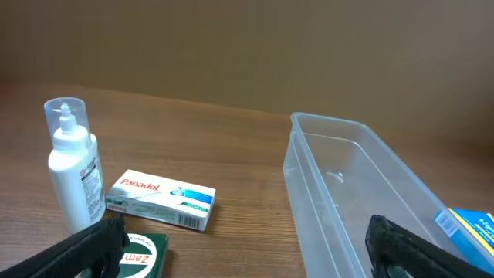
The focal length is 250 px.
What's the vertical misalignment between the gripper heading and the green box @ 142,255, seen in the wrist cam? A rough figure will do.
down: 12 cm
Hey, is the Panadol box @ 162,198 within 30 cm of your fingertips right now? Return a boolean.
true
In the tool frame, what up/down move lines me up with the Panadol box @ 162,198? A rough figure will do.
down: 12 cm
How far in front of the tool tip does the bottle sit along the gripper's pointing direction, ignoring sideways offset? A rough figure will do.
12 cm
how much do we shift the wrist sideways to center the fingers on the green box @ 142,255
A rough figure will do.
left: 10 cm
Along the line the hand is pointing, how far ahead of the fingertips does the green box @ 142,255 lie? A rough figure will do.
9 cm
